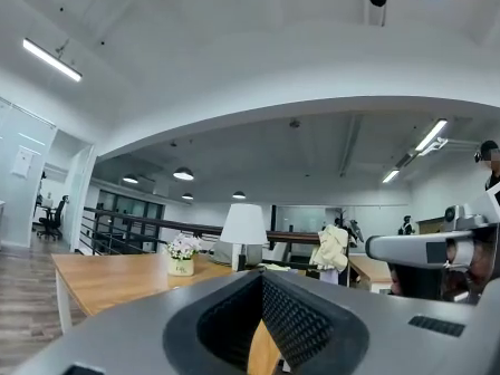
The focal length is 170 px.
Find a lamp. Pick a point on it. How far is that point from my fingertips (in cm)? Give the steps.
Where the fingertips would meet: pixel (276, 266), depth ≈ 11.0 cm
Lamp: pixel (242, 228), depth ≈ 67.1 cm
Ahead = object depth - fingertip depth = 67.1 - 11.0 = 56.1 cm
Right of the fingertips ≈ -9.7 cm
Down from the fingertips ≈ 10.8 cm
Distance = √(ahead² + right² + down²) = √(56.1² + (-9.7)² + 10.8²) = 57.9 cm
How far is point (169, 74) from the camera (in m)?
2.510
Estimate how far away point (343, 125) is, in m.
3.287
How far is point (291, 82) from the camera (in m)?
1.540
